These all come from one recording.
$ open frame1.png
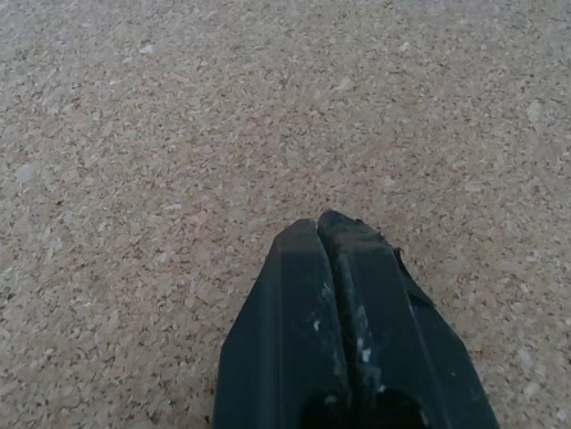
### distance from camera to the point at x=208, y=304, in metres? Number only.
0.10

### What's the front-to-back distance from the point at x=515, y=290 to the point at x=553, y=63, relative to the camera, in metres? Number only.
0.04

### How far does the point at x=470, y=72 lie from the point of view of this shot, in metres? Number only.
0.14

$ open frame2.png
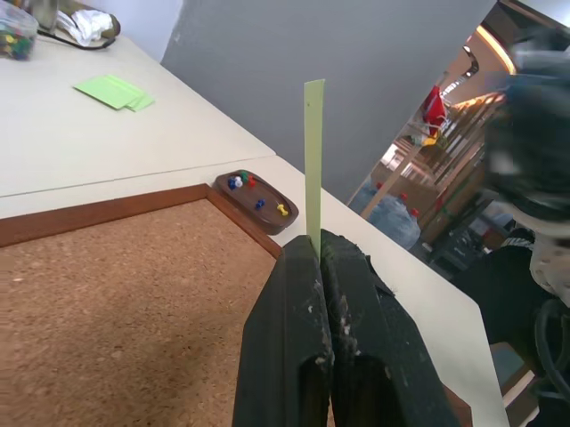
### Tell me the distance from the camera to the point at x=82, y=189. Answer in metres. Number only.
0.25

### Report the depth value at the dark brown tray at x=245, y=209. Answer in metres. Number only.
0.36

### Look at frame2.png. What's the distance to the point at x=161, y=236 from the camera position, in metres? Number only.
0.24

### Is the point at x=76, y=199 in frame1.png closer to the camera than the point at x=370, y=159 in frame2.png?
Yes

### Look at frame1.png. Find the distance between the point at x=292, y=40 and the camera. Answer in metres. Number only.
0.15

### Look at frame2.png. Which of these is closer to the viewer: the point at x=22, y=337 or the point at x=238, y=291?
point at x=22, y=337

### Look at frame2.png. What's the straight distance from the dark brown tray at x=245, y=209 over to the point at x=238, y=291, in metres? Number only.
0.13

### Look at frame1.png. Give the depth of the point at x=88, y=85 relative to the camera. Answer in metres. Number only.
0.14

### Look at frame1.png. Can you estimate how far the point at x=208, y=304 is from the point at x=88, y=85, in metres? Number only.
0.08

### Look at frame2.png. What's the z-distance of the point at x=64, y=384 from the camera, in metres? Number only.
0.14

